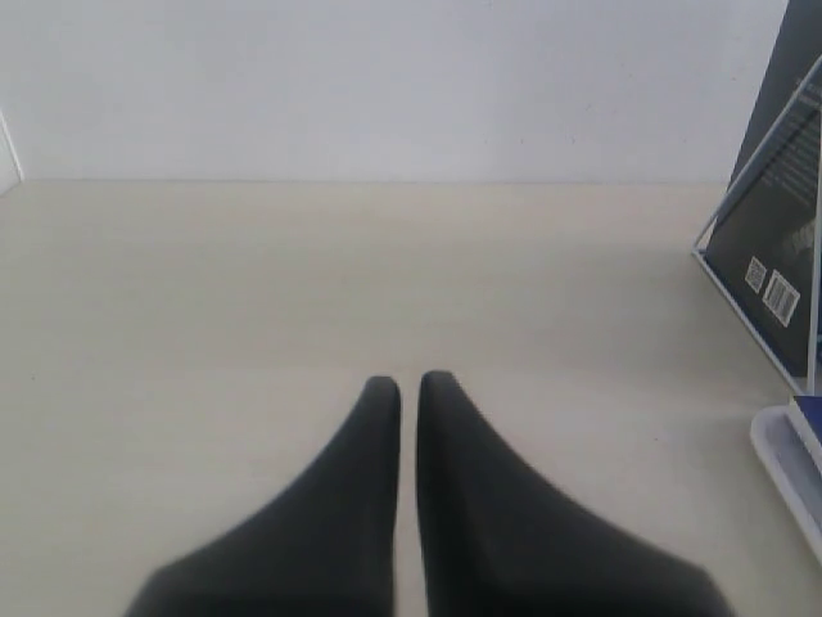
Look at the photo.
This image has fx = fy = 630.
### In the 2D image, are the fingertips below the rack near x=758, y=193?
Yes.

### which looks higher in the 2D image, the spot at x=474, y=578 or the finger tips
The finger tips.

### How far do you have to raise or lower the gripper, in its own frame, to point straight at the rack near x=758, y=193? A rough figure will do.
31 mm down.

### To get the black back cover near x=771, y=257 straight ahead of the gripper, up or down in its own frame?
Down.

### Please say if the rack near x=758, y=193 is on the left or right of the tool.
Right.

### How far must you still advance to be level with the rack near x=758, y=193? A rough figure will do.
350 mm.

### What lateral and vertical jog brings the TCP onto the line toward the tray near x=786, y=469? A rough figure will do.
201 mm right / 143 mm down.

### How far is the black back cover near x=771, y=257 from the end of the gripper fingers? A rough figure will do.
406 mm.

